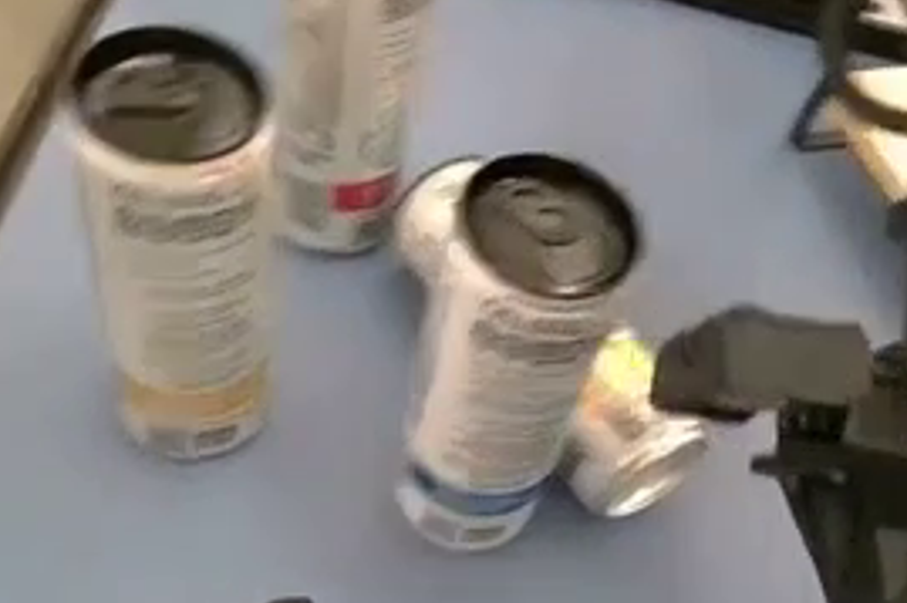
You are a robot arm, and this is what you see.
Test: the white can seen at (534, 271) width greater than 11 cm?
No.

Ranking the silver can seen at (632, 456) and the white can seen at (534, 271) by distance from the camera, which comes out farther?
The silver can is deeper.

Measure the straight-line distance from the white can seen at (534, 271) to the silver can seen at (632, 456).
My estimate is 118 mm.

